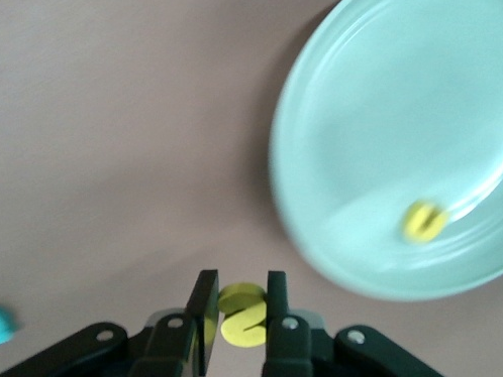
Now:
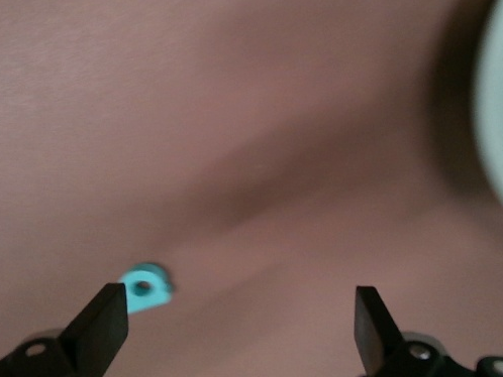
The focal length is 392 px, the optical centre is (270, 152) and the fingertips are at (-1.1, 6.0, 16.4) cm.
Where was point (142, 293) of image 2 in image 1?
out of view
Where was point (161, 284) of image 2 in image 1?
[2, 325]
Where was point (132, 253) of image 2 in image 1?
out of view
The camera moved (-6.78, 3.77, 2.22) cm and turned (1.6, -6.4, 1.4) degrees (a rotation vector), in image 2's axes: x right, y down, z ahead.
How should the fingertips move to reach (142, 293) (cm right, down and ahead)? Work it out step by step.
Match in image 1: out of view, so can't triangulate
Depth ~ 21.7 cm
Right of the camera = (x - centre x) * depth / focal length = (142 - 270) * 21.7 / 392 = -7.1 cm
Down from the camera = (y - centre y) * depth / focal length = (293 - 152) * 21.7 / 392 = 7.8 cm
From the fingertips = (right, down, depth) - fingertips = (-7.1, 7.8, 21.7) - (-1.1, 6.0, 16.4) = (-6.0, 1.8, 5.3) cm
Between the fingers? no
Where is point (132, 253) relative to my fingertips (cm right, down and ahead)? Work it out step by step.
Match in image 1: out of view, so can't triangulate
Depth ~ 21.5 cm
Right of the camera = (x - centre x) * depth / focal length = (132 - 270) * 21.5 / 392 = -7.6 cm
Down from the camera = (y - centre y) * depth / focal length = (253 - 152) * 21.5 / 392 = 5.5 cm
From the fingertips = (right, down, depth) - fingertips = (-7.6, 5.5, 21.5) - (-1.1, 6.0, 16.4) = (-6.5, -0.5, 5.1) cm
Between the fingers? no
